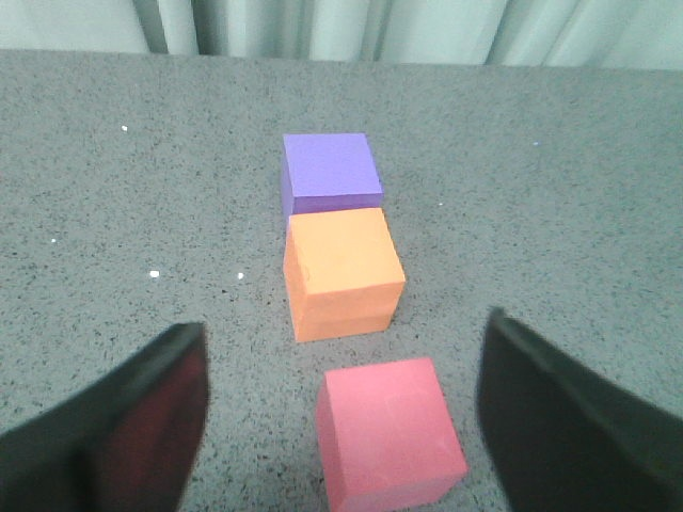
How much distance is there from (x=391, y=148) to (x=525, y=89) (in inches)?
7.35

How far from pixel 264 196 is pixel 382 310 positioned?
0.475 ft

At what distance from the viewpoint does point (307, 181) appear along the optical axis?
0.347m

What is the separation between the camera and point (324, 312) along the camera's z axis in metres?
0.311

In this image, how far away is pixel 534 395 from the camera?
0.089 meters

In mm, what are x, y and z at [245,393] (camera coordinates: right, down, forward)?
(-57, 96, 313)

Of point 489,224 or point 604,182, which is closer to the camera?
point 489,224

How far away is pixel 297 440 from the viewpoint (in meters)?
0.300

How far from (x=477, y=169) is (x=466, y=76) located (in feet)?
0.459

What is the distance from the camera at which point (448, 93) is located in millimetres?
531

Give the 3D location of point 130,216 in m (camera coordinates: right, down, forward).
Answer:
(-0.155, -0.012, 0.384)

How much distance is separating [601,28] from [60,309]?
1.899 feet

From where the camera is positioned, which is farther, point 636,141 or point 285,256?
point 636,141

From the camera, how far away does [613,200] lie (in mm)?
463

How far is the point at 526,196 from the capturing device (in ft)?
1.482

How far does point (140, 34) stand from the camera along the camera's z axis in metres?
0.499

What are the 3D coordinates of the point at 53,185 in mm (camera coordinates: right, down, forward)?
(-215, -35, 393)

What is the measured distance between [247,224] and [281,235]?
27mm

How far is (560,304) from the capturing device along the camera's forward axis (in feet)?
1.261

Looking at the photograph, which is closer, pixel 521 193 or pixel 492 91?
pixel 521 193

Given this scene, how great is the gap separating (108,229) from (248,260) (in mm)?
102

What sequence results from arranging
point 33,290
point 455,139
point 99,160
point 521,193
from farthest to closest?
1. point 455,139
2. point 521,193
3. point 99,160
4. point 33,290

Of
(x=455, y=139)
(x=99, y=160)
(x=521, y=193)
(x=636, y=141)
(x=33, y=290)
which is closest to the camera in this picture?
(x=33, y=290)
